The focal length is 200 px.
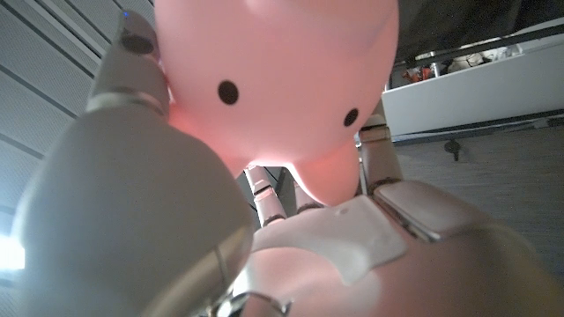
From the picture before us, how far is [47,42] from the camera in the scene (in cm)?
86.4

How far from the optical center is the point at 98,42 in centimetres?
100.1

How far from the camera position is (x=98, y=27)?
1000 millimetres

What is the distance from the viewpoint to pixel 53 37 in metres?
0.877

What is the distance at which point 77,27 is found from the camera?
3.077 feet
